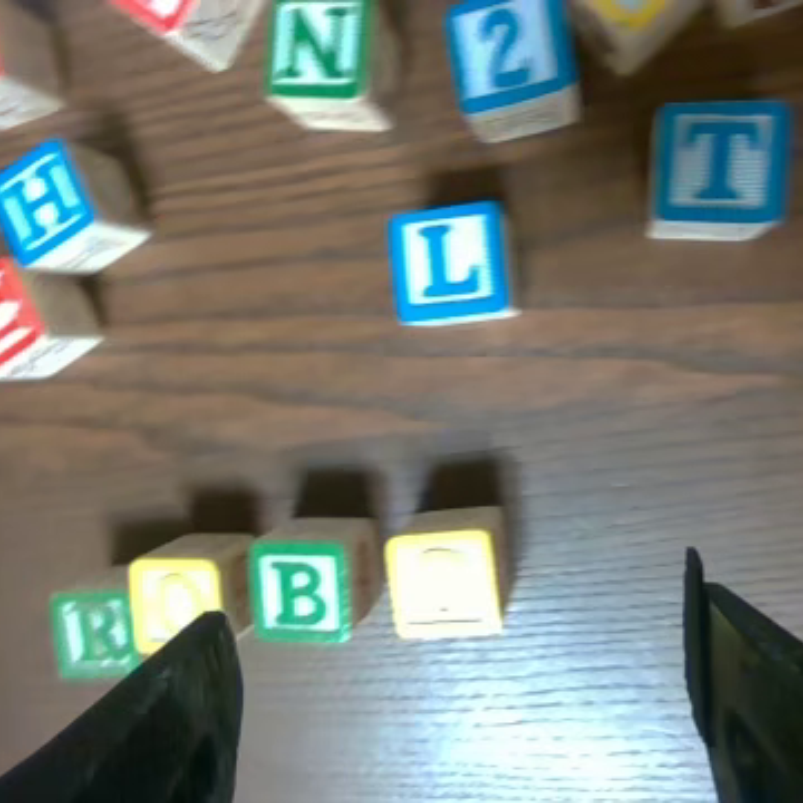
**Question:** How far are the tips of the gripper jaws from the blue block at (447, 242)? Report lengths in metres. No need to be exact. Number only.
**Answer:** 0.13

